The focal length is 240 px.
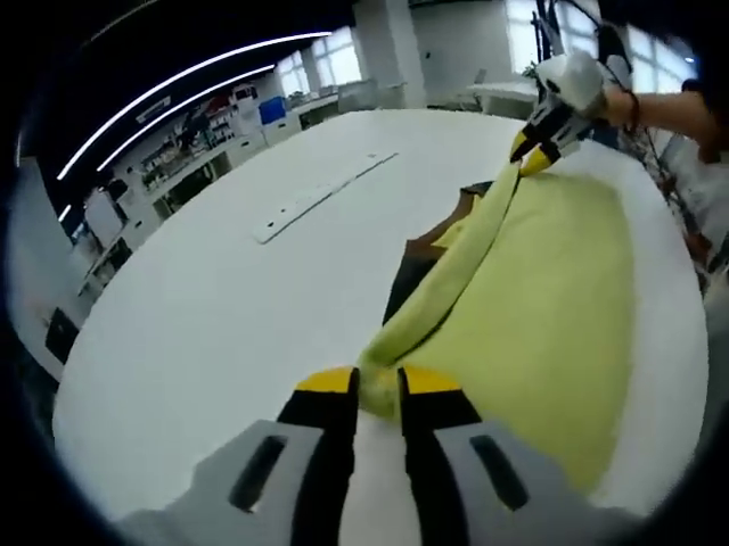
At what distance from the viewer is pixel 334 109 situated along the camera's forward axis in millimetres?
2524

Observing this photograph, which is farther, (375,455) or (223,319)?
(223,319)

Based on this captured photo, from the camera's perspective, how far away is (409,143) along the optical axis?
45.0 cm

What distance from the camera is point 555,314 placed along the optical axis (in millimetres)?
141

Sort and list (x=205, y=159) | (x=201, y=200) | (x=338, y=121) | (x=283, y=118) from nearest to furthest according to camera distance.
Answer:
(x=201, y=200) < (x=338, y=121) < (x=205, y=159) < (x=283, y=118)

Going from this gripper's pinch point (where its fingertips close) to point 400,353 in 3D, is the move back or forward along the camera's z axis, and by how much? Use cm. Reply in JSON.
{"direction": "forward", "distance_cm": 2.1}

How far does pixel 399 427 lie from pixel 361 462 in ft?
0.109

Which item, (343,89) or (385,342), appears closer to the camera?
(385,342)

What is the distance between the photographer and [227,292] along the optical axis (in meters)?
0.240

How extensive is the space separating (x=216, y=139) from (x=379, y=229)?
609.6cm

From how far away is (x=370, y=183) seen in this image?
0.344 meters

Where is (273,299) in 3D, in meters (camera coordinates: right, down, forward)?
(-0.098, 0.032, 0.217)

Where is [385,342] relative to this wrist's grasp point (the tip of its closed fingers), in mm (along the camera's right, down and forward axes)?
(9, -4, 19)

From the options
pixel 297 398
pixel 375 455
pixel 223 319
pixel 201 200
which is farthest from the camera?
pixel 201 200

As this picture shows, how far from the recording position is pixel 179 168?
2.133m

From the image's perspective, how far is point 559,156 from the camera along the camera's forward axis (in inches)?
8.79

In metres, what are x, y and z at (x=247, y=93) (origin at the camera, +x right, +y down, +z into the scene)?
(-2.711, -3.697, 3.566)

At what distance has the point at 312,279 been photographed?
0.227m

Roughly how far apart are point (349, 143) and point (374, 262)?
430mm

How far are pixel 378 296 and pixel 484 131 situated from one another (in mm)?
505

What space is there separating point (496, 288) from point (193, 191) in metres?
3.296

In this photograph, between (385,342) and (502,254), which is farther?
(502,254)

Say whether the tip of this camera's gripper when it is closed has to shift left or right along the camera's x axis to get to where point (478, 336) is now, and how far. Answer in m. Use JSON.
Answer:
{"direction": "right", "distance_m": 0.071}

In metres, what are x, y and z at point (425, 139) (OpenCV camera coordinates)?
(0.108, -0.275, 0.457)

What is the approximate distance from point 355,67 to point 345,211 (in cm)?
571.7

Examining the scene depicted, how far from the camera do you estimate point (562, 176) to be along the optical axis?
0.877 ft

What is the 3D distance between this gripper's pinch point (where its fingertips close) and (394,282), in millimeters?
82
